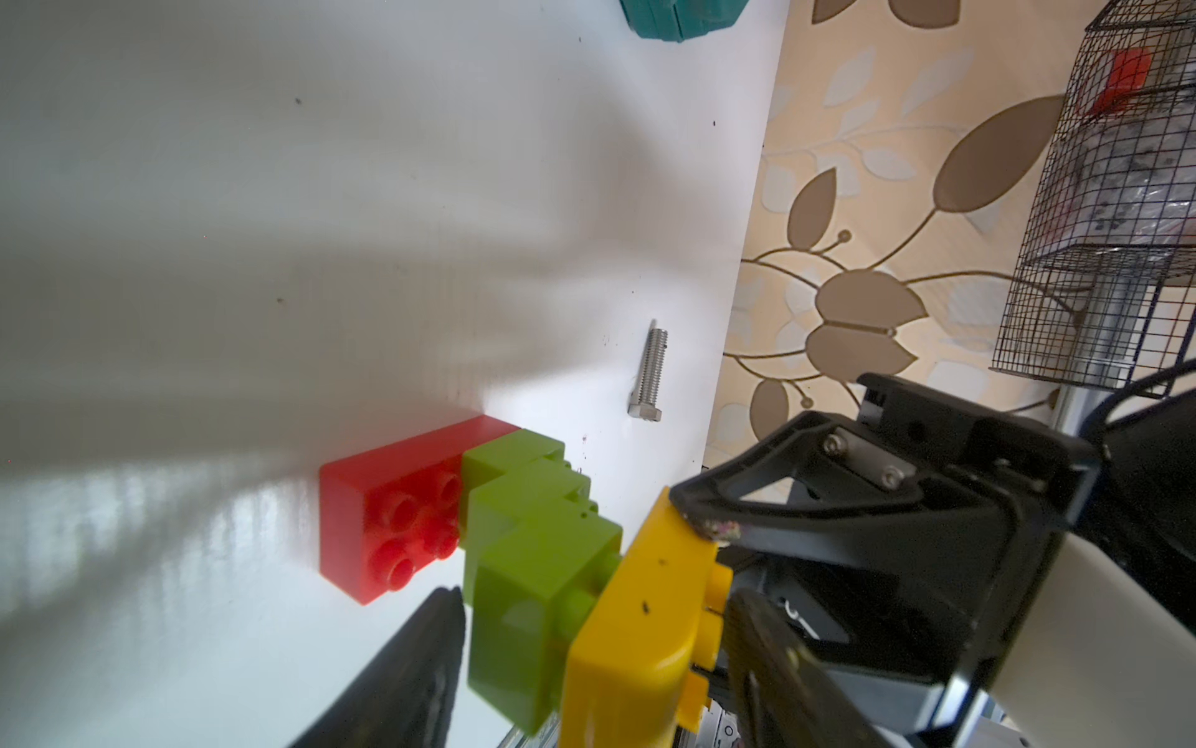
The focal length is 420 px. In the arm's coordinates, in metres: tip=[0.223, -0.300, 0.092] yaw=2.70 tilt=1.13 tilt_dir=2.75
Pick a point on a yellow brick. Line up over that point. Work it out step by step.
Yellow brick: at (640, 616)
Where the gripper would land: (424, 532)
Offset right in the picture ≈ -0.009 m (measured parallel to the ground, though from here the point appears right of the landing spot)
Offset up in the picture ≈ 0.016 m (measured parallel to the ground, though from here the point appears below the landing spot)
Picture right, in the arm's axes = (cos(yaw), sin(yaw)) = (cos(2.70), sin(2.70)) = (-0.904, 0.427)
Picture up, in the arm's axes = (-sin(yaw), cos(yaw)) = (-0.427, -0.904)
Move = offset right × picture right + offset up × picture up = -0.009 × (-0.904, 0.427) + 0.016 × (-0.427, -0.904) = (0.001, -0.018) m
Goal = tip + move = (0.223, -0.300) + (0.001, -0.018) = (0.224, -0.318) m
Length of the move = √(0.001² + (-0.018)²) = 0.018 m
Lined up already (within 0.02 m)? 0.018 < 0.02, so yes
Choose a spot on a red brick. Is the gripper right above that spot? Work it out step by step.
Red brick: at (388, 512)
Where the gripper would land: (424, 532)
Offset right in the picture ≈ -0.008 m
Offset up in the picture ≈ 0.013 m
Picture right, in the arm's axes = (cos(yaw), sin(yaw)) = (cos(2.70), sin(2.70)) = (-0.904, 0.427)
Picture up, in the arm's axes = (-sin(yaw), cos(yaw)) = (-0.427, -0.904)
Move = offset right × picture right + offset up × picture up = -0.008 × (-0.904, 0.427) + 0.013 × (-0.427, -0.904) = (0.002, -0.015) m
Goal = tip + move = (0.223, -0.300) + (0.002, -0.015) = (0.225, -0.315) m
Length of the move = √(0.002² + (-0.015)²) = 0.015 m
Lined up (within 0.02 m)? 0.015 < 0.02, so yes
